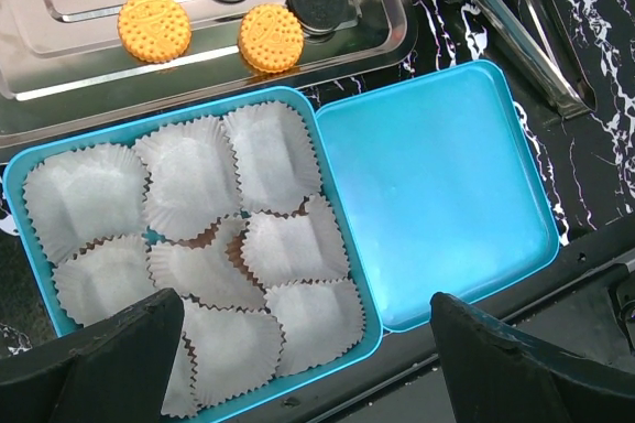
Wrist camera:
(1) Quick one: lateral offset from the jaws to the orange cookie at (x=152, y=22)? No need to be exact.
Solution: 110 millimeters left
(2) Measured only along the gripper's pointing direction, how far away from the fingertips is the orange cookie at (x=152, y=22)? No need to be exact.
Solution: 222 millimeters
